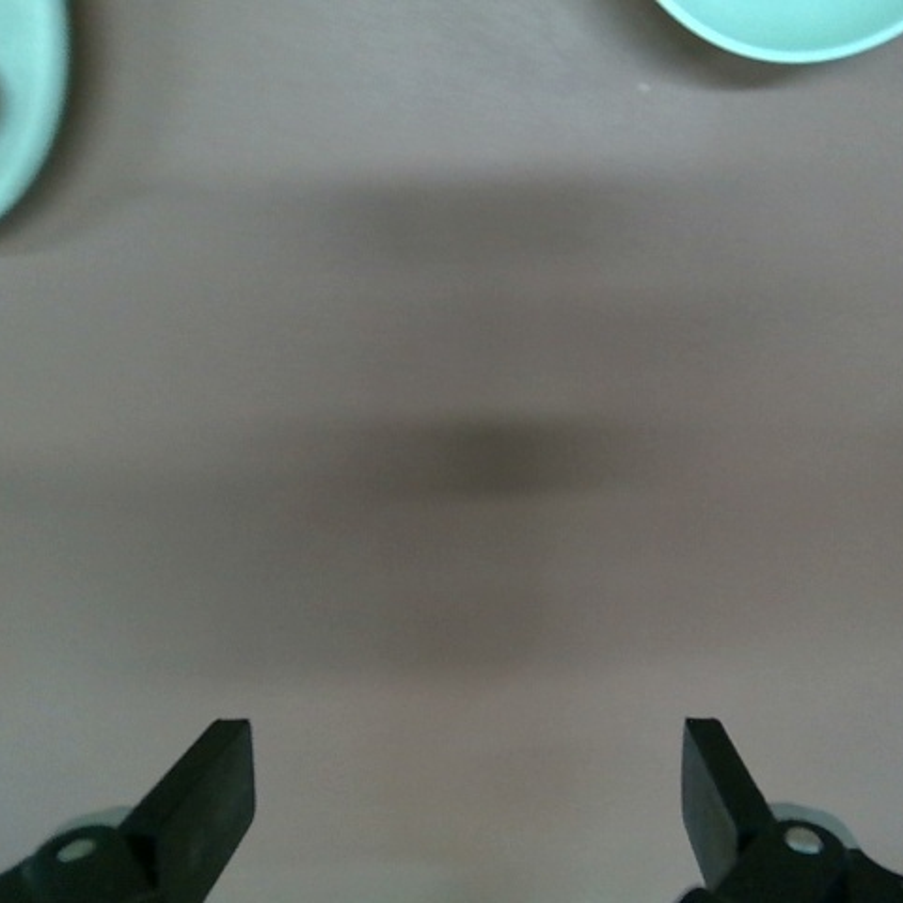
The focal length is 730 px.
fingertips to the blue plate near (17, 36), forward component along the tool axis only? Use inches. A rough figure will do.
Estimated 5 in.

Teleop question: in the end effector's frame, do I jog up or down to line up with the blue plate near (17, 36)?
It's up.

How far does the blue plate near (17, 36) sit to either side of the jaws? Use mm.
170 mm left, approximately.

